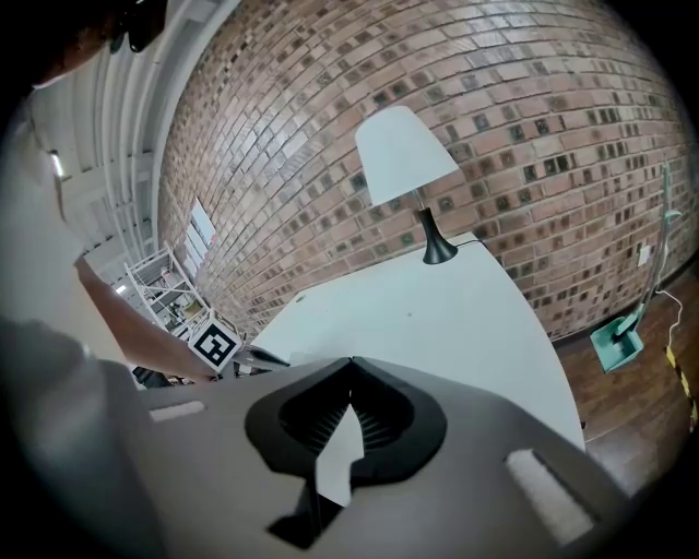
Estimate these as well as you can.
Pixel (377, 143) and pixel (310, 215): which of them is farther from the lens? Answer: Pixel (310, 215).
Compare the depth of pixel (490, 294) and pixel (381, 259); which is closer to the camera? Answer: Pixel (490, 294).
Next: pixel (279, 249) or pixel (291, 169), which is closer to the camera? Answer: Pixel (291, 169).
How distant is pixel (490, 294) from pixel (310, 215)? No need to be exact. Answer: 61 centimeters.
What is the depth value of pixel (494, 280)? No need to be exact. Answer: 23 centimeters.
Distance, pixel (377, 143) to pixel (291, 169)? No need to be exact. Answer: 41 centimeters.
